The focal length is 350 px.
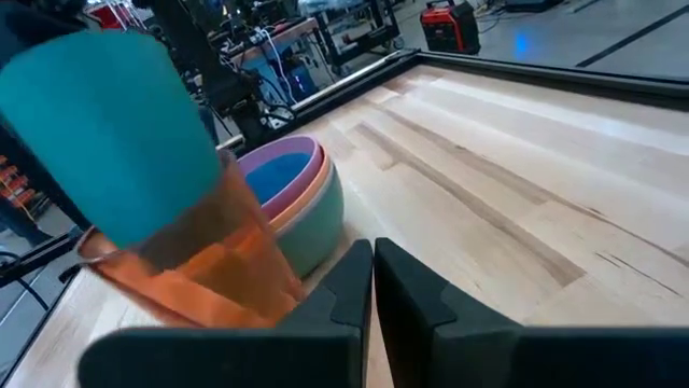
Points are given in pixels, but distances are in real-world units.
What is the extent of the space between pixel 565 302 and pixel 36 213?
3.937 metres

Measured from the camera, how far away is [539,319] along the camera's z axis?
20.9cm

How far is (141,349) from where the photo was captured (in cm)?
3.4

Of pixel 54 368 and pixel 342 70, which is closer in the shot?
pixel 54 368

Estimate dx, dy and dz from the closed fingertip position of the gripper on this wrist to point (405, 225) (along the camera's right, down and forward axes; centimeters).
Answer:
(4.7, 1.1, 21.8)

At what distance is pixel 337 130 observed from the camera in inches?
23.46

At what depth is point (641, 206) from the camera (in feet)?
0.794

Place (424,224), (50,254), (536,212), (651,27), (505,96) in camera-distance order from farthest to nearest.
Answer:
(651,27)
(50,254)
(505,96)
(424,224)
(536,212)

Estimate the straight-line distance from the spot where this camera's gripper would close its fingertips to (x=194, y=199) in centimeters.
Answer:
8.9

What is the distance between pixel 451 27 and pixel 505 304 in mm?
2528

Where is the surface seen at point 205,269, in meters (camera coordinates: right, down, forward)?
(-0.061, 0.033, 0.153)

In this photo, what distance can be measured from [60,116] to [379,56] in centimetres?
345.5

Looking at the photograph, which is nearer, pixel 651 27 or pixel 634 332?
pixel 634 332

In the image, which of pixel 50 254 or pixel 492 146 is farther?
pixel 50 254

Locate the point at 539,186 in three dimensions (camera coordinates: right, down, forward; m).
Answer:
(0.167, -0.006, 0.296)

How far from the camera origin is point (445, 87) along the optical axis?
55.4 cm

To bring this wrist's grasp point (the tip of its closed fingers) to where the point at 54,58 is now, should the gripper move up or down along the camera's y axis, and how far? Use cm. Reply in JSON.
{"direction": "up", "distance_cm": 6.6}

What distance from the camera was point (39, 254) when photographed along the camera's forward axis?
2.185ft

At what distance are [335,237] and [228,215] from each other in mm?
165

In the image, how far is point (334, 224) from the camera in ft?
1.025

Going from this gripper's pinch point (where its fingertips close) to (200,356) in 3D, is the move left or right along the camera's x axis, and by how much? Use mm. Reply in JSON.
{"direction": "left", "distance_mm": 24}

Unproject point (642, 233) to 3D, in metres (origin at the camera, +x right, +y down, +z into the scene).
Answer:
(0.195, 0.026, 0.226)

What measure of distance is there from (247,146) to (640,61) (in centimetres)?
194.1

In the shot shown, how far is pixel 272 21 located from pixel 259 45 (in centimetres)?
51.9

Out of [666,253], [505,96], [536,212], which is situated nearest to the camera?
[666,253]

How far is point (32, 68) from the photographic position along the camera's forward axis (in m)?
0.120

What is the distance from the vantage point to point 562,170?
301mm
